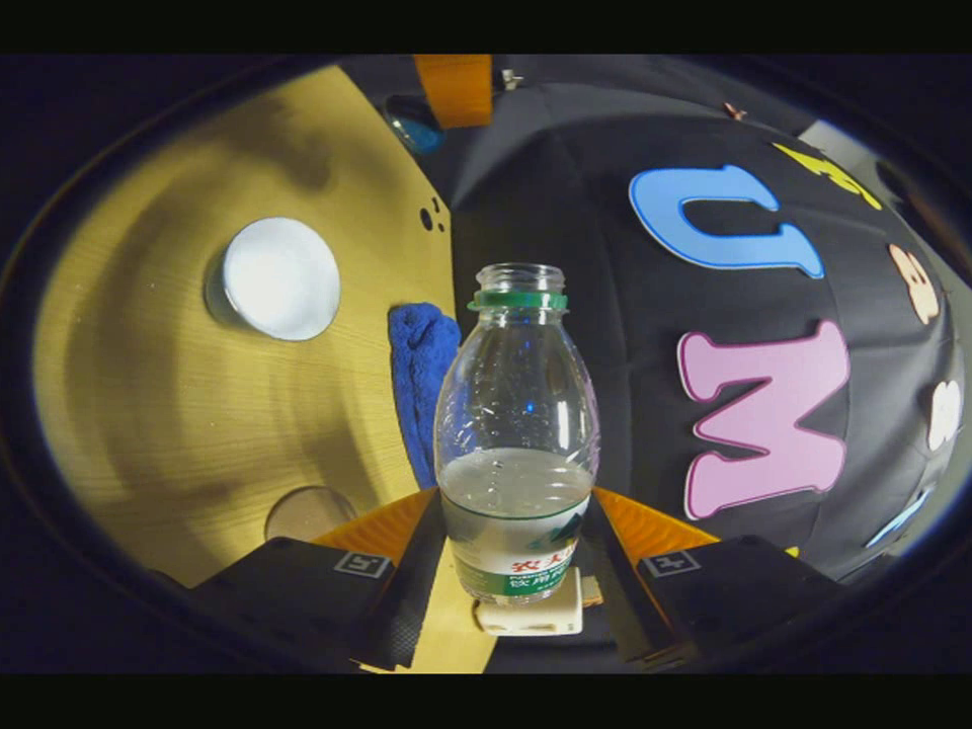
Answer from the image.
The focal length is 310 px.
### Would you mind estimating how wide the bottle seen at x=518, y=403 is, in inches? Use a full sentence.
Side to side, the width of the bottle seen at x=518, y=403 is about 2.4 in.

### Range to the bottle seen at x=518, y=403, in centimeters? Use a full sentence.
The depth of the bottle seen at x=518, y=403 is 10.1 cm.

